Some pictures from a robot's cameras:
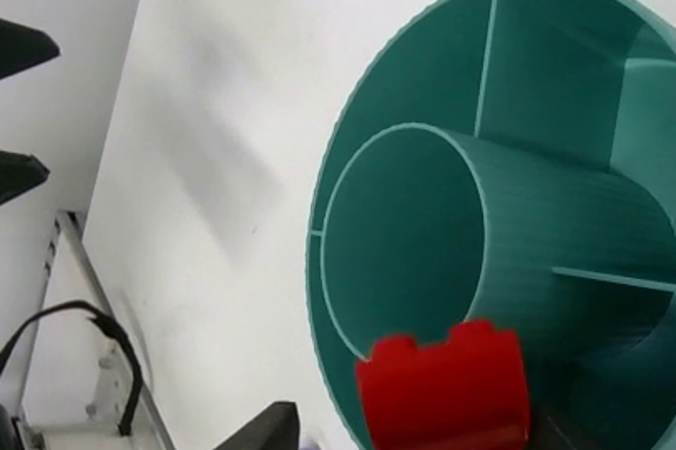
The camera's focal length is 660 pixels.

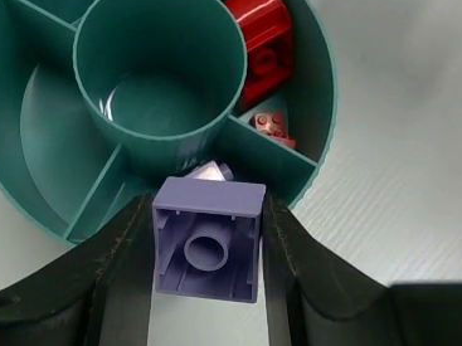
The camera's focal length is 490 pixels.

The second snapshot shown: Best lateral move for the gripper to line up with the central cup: left.
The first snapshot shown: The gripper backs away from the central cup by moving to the left.
